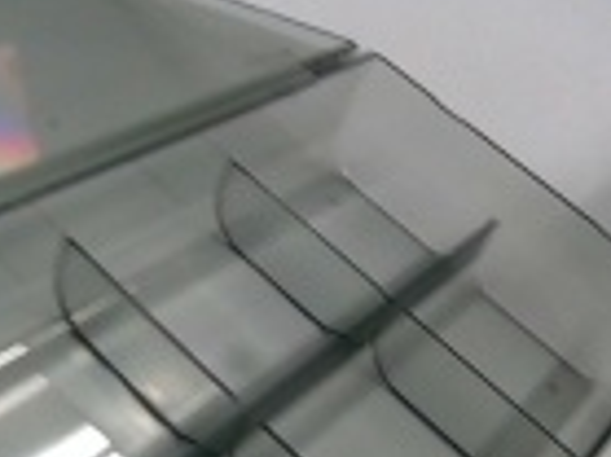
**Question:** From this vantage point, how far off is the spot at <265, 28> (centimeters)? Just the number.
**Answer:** 34.5

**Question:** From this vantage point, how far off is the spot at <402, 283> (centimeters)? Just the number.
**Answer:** 29.2

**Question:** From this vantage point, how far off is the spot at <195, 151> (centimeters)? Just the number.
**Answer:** 24.5

